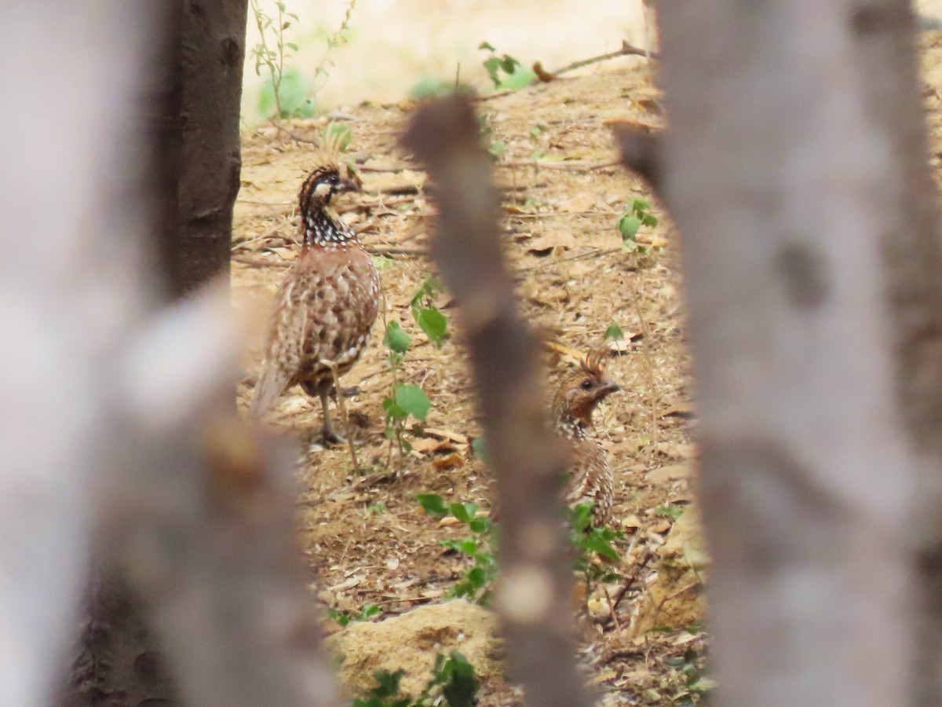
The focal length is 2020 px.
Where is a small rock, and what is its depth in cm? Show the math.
Position in the image: (418, 645)
Opposite edges: (331, 650), (495, 631)
Span in the image = √((495 - 331)² + (650 - 631)²) = 165 px
True span ≈ 9.4 cm
Distance = focal length × true span / span in the image = 2020 × 9.4 / 165 = 115.1 cm
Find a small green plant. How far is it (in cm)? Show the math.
Position in the image: (401, 391)
Opposite edges: (394, 320), (401, 463)
Span in the image = √((401 - 394)² + (463 - 320)²) = 143 px
True span ≈ 9.7 cm
Distance = focal length × true span / span in the image = 2020 × 9.7 / 143 = 137.0 cm
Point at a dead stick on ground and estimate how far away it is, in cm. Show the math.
Position in the image: (557, 165)
Opposite edges: (498, 163), (618, 164)
Span in the image = √((618 - 498)² + (164 - 163)²) = 120 px
True span ≈ 10.6 cm
Distance = focal length × true span / span in the image = 2020 × 10.6 / 120 = 178.4 cm
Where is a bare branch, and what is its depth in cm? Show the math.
Position in the image: (593, 60)
Opposite edges: (534, 72), (655, 52)
Span in the image = √((655 - 534)² + (72 - 52)²) = 123 px
True span ≈ 11.1 cm
Distance = focal length × true span / span in the image = 2020 × 11.1 / 123 = 182.3 cm
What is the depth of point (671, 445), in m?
1.438
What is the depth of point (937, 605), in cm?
66.6
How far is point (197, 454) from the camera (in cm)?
65.4
